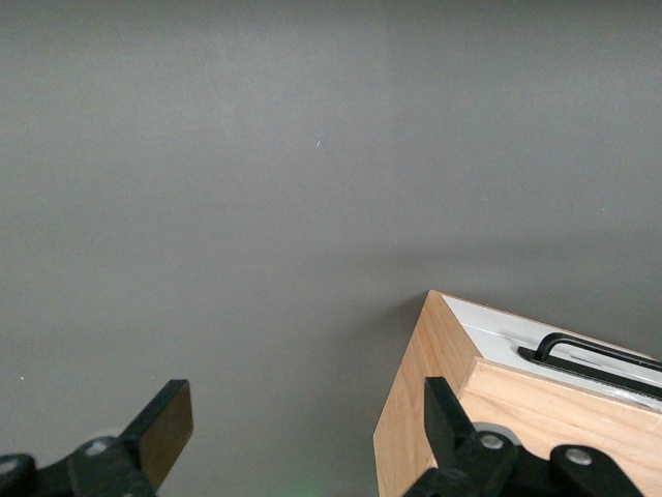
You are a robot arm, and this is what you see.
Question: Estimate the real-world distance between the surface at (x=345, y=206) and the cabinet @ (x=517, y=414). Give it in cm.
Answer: 32 centimeters

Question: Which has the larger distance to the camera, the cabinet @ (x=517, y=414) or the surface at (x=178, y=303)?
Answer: The surface at (x=178, y=303)

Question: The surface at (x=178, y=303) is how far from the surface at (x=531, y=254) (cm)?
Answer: 51 centimeters

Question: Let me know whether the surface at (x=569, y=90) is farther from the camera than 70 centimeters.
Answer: No

